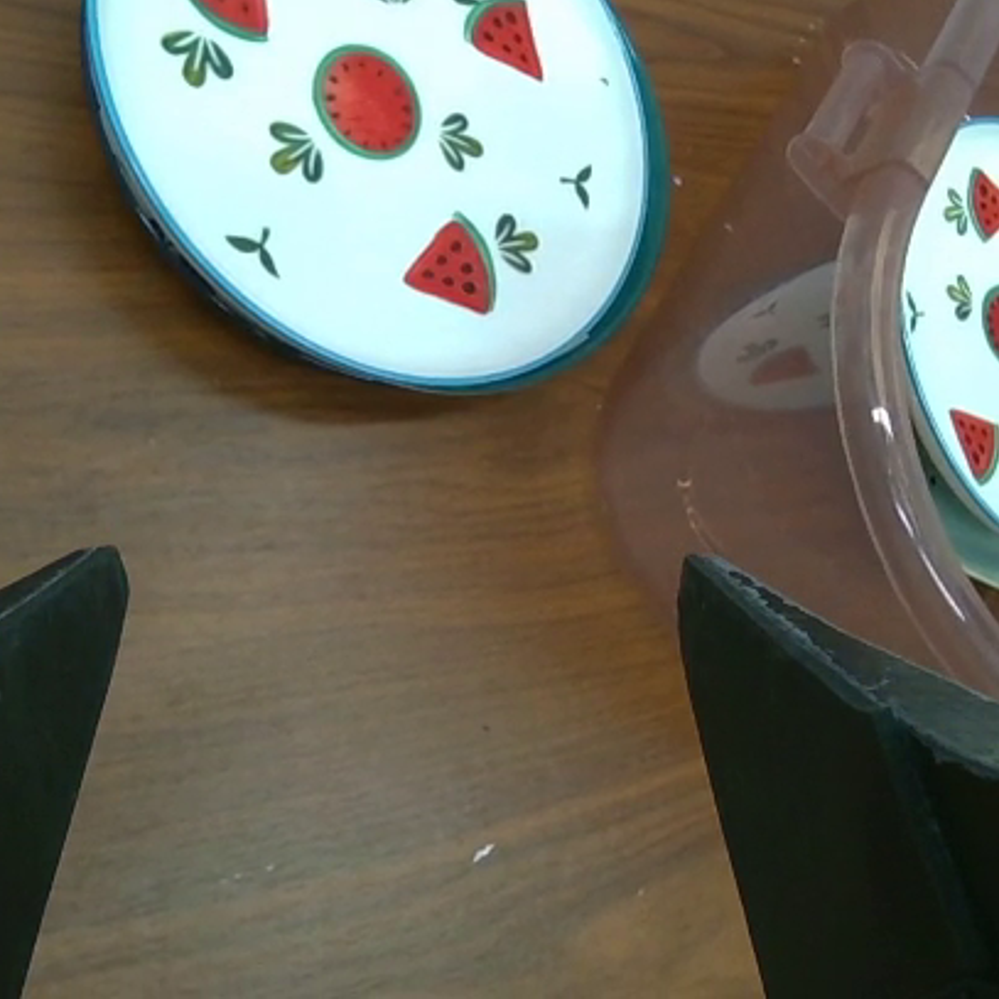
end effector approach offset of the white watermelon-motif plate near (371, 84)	215 millimetres
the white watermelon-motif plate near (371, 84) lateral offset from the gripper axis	left by 17 millimetres
